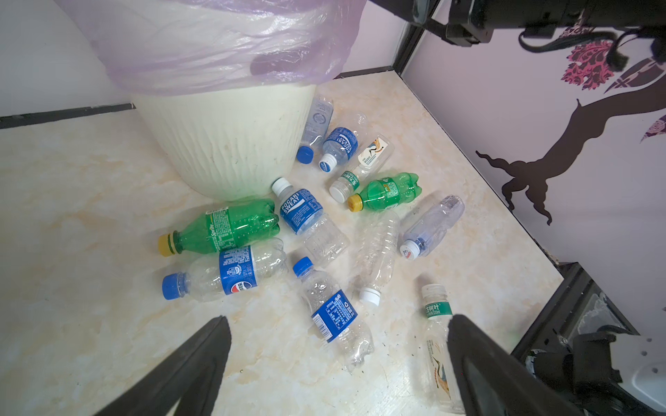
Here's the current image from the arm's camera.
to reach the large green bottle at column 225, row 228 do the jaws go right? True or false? false
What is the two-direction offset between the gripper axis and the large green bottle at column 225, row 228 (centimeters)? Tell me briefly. Move 15.5cm left and 9.7cm down.
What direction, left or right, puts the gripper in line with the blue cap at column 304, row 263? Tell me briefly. I'd say left.
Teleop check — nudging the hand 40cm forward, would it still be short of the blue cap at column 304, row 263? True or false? false
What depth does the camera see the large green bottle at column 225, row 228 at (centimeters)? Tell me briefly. It's about 33.1cm away.
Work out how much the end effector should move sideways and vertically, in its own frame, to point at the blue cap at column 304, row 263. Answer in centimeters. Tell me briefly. It's 4.7cm left and 16.0cm down in the gripper's frame.
